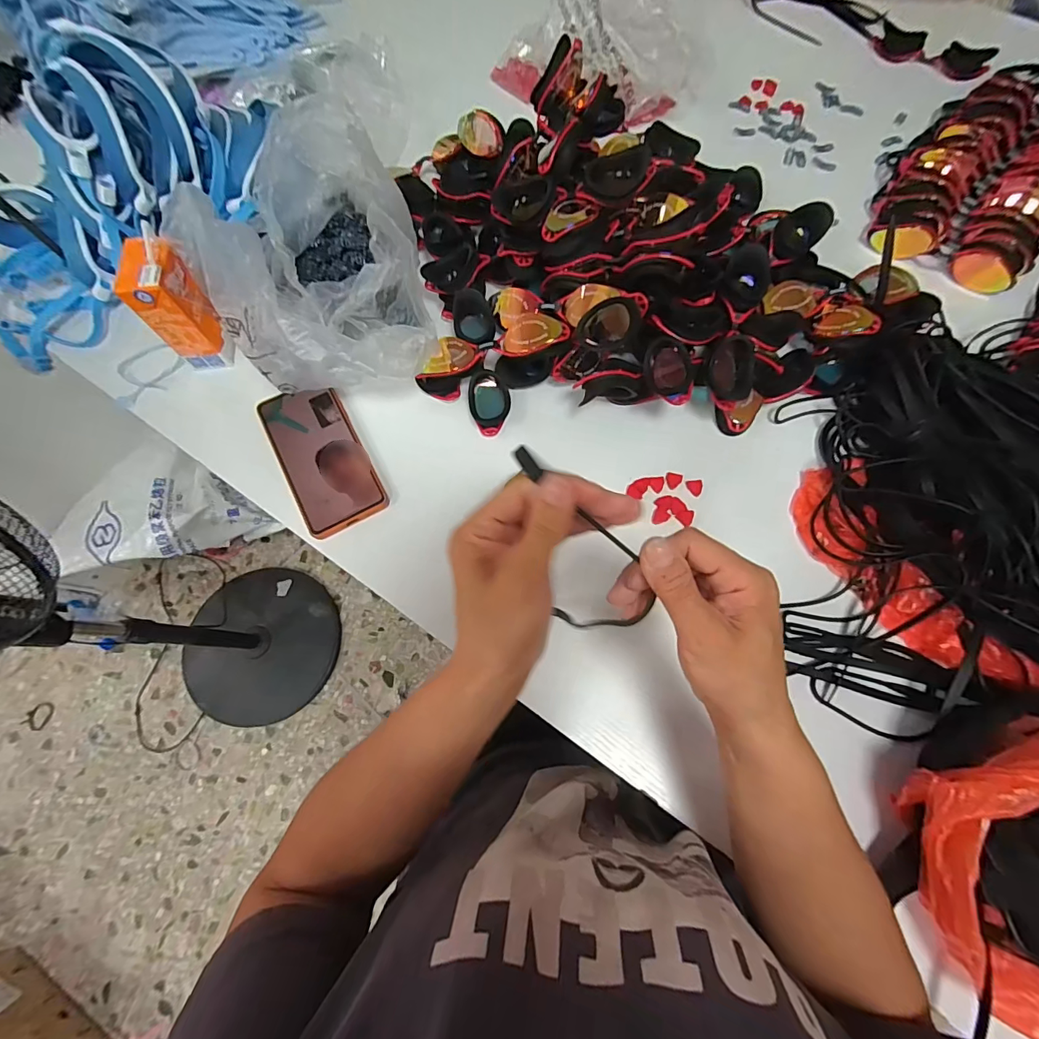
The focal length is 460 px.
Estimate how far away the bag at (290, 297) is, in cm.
44.4
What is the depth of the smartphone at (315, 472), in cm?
44.5
